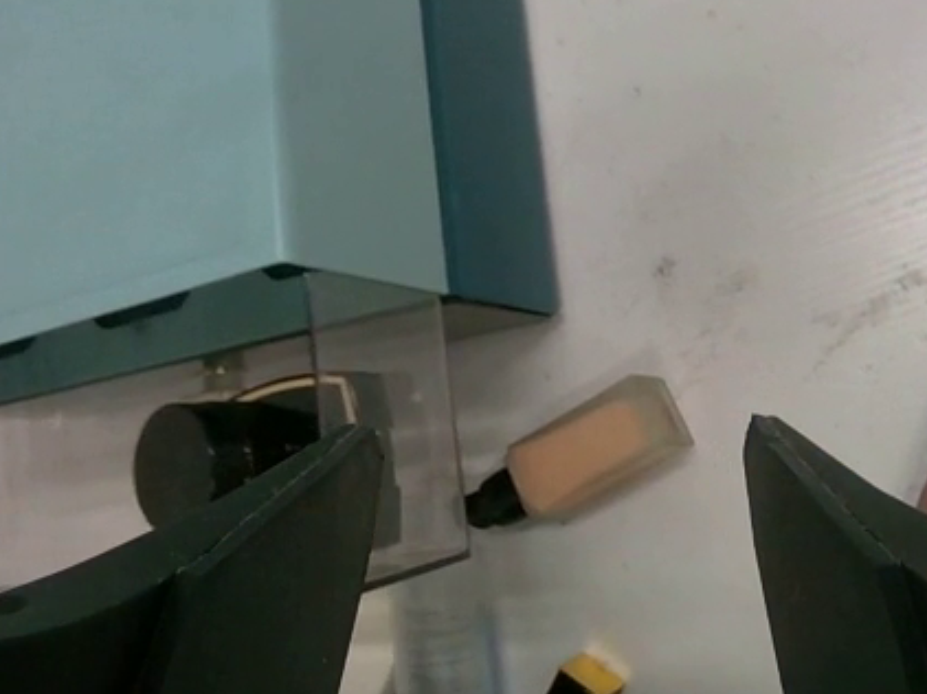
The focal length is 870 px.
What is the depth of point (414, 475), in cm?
28.1
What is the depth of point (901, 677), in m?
0.07
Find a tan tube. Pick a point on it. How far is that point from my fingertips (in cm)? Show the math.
Where the fingertips would meet: at (560, 439), depth ≈ 14.9 cm
Tan tube: at (587, 451), depth ≈ 33.8 cm
Forward = object depth − fingertip depth = 33.8 − 14.9 = 18.9 cm
Right of the fingertips ≈ 0.4 cm
Down from the fingertips ≈ 2.9 cm
Distance = √(forward² + right² + down²) = √(18.9² + 0.4² + 2.9²) = 19.1 cm
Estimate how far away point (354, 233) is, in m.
0.26
